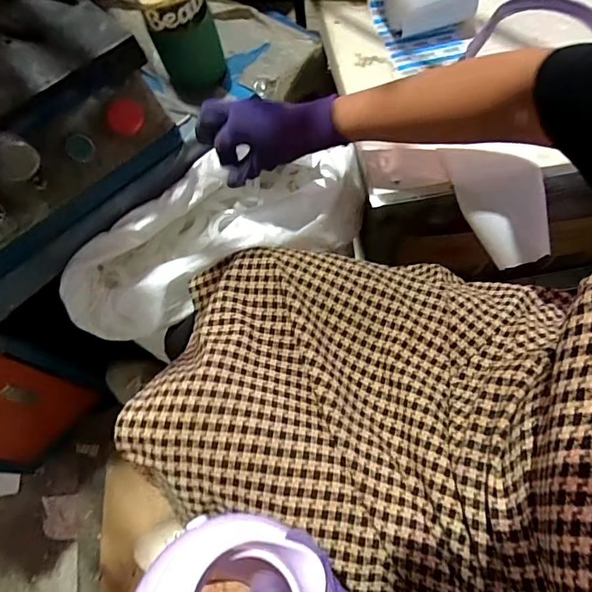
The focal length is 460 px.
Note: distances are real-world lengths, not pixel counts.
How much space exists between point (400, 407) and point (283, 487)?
13.2 centimetres

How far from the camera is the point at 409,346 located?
0.461 m

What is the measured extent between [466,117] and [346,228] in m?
0.227

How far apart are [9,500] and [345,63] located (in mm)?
1061

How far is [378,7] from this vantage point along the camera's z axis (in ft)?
2.356

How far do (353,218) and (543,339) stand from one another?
295 millimetres

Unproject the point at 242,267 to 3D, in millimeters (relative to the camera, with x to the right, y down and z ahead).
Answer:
(-59, -34, 522)

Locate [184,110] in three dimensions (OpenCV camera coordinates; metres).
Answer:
(-0.158, -0.267, 0.656)

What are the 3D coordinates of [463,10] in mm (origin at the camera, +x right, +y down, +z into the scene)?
(256, -434, 662)

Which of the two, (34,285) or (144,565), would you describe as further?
(144,565)

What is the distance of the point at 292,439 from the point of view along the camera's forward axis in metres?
0.409

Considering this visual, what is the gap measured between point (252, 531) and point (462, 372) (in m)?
0.254

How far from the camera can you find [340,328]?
1.593 ft

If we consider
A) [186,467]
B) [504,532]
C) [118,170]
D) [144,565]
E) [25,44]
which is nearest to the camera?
[504,532]

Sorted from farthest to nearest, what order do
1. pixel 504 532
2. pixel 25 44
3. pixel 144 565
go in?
pixel 144 565 → pixel 25 44 → pixel 504 532

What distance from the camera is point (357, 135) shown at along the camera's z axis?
0.493 m

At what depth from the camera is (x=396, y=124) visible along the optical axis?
1.527 feet

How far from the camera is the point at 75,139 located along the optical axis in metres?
0.540

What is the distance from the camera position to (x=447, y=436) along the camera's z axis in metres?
0.407

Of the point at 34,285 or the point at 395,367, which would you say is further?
the point at 34,285

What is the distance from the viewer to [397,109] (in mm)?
454

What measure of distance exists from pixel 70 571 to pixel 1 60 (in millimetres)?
920

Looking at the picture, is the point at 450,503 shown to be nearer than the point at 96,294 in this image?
Yes
